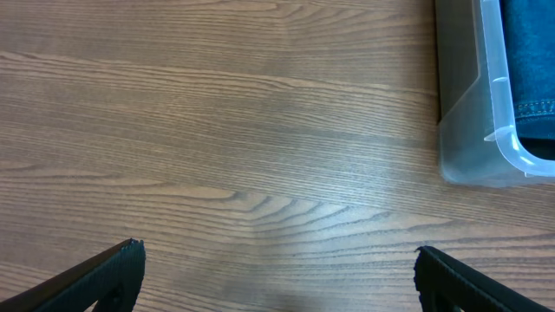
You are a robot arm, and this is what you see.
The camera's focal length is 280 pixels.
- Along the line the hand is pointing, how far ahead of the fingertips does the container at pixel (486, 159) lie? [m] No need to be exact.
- 0.15m in the pointing direction.
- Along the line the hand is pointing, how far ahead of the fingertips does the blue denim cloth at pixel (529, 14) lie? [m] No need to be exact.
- 0.19m in the pointing direction.
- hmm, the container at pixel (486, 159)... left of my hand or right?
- The answer is right.
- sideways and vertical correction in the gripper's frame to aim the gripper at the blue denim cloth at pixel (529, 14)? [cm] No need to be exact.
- The gripper should go 21cm to the right and 8cm up.
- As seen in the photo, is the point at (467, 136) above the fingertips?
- Yes.
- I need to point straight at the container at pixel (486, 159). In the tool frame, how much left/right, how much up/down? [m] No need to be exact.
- The in-plane displacement from the gripper axis to the container at pixel (486, 159) amounts to 0.18m to the right and 0.04m down.
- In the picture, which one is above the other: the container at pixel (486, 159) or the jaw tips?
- The container at pixel (486, 159) appears above the jaw tips in the picture.
